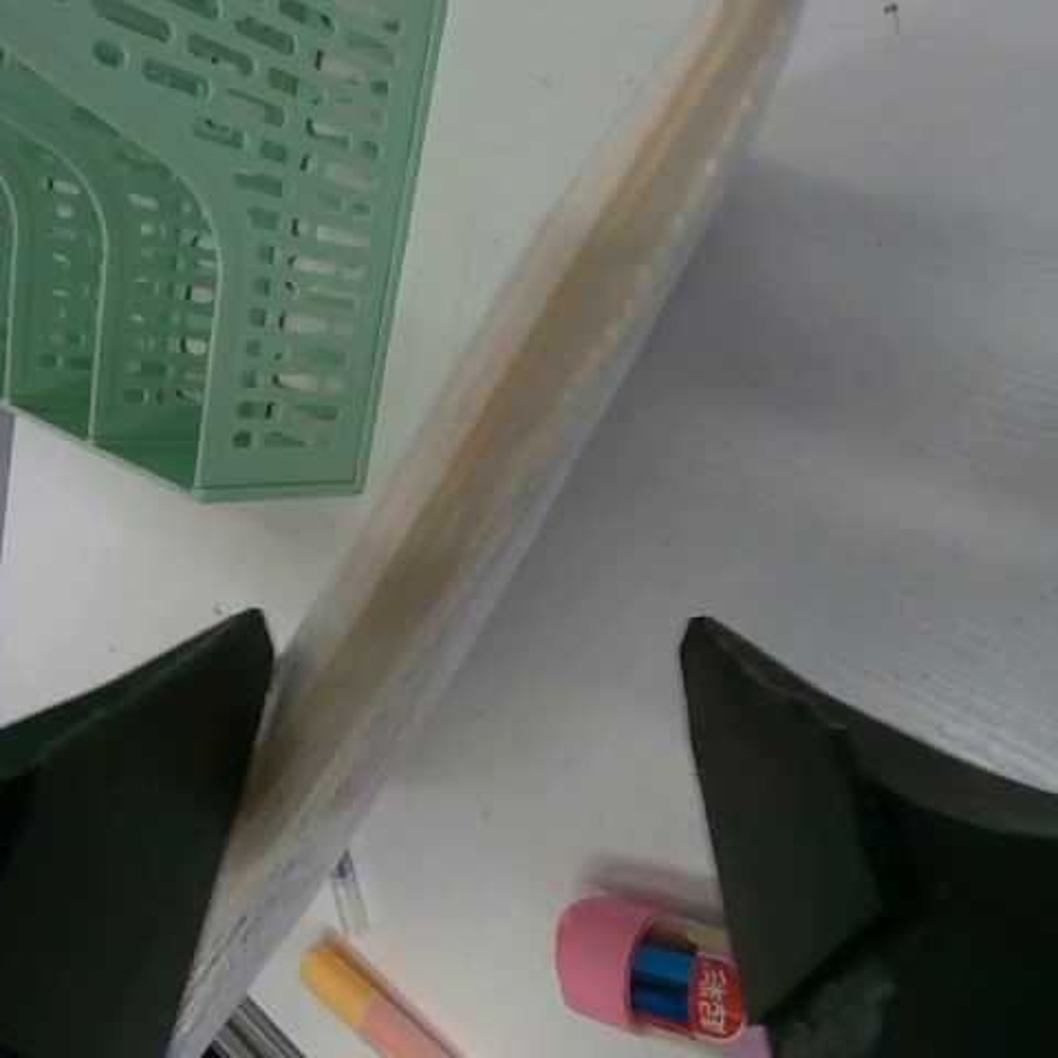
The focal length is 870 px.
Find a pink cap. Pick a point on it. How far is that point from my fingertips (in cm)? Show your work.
Where the fingertips would meet: at (475, 638), depth ≈ 14.9 cm
Pink cap: at (602, 931), depth ≈ 31.0 cm
Forward = object depth − fingertip depth = 31.0 − 14.9 = 16.1 cm
Right of the fingertips ≈ 3.9 cm
Down from the fingertips ≈ 12.4 cm
Distance = √(forward² + right² + down²) = √(16.1² + 3.9² + 12.4²) = 20.7 cm
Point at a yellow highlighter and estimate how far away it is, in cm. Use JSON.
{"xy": [338, 981], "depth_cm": 42.4}
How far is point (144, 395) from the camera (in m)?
0.390
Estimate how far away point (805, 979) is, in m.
0.089
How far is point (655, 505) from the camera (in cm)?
31.7
